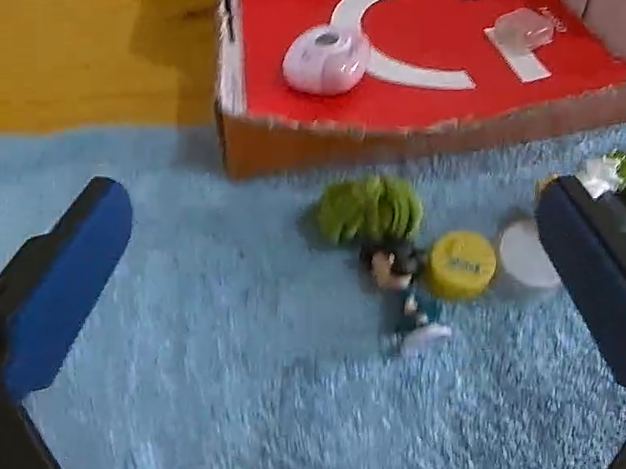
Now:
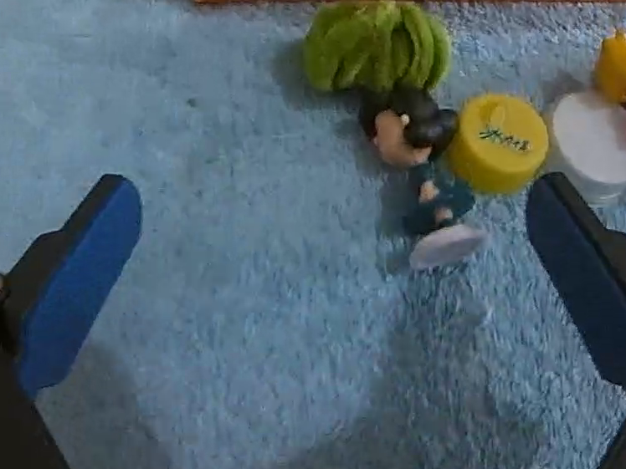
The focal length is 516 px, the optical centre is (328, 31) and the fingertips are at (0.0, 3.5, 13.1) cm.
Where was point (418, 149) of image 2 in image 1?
[403, 276]
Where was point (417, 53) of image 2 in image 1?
[396, 214]
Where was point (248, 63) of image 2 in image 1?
[278, 224]
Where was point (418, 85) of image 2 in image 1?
[398, 236]
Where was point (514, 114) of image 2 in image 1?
[470, 246]
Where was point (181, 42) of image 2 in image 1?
[226, 210]
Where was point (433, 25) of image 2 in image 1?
[407, 194]
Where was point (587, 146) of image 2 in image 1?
[527, 262]
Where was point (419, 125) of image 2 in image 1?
[401, 262]
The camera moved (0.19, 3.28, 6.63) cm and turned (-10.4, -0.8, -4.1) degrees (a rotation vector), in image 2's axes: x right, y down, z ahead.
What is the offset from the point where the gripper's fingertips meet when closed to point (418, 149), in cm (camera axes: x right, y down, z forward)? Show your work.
Same point in image 1: (403, 276)
Lens distortion: too large to triangulate
Estimated depth ≈ 14.2 cm
Right of the camera = (x - centre x) · depth / focal length = (418 - 328) · 14.2 / 516 = 2.5 cm
Down from the camera = (y - centre y) · depth / focal length = (149 - 31) · 14.2 / 516 = 3.2 cm
From the fingertips = (right, down, depth) - fingertips = (2.5, 3.2, 14.2) - (0.0, 3.5, 13.1) = (2.5, -0.3, 1.1) cm
Between the fingers? maybe
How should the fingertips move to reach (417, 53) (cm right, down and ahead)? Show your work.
Same point in image 1: (396, 214)
Lens distortion: too large to triangulate
Estimated depth ≈ 14.8 cm
Right of the camera = (x - centre x) · depth / focal length = (417 - 328) · 14.8 / 516 = 2.6 cm
Down from the camera = (y - centre y) · depth / focal length = (53 - 31) · 14.8 / 516 = 0.6 cm
From the fingertips = (right, down, depth) - fingertips = (2.6, 0.6, 14.8) - (0.0, 3.5, 13.1) = (2.6, -2.9, 1.7) cm
Between the fingers? no
